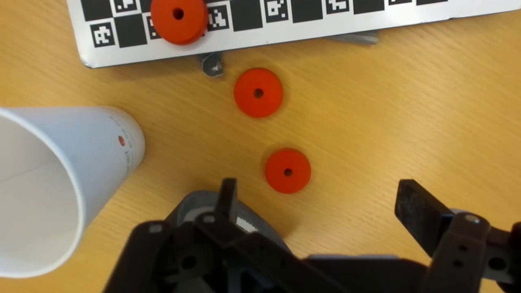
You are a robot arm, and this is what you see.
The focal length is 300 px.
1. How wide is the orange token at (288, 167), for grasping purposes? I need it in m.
0.037
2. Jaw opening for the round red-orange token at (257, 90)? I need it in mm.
36
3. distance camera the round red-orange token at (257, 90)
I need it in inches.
8.8
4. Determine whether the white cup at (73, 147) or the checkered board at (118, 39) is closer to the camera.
white cup
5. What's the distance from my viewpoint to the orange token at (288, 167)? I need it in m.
0.238
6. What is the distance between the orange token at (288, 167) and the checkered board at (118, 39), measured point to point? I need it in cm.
15.3
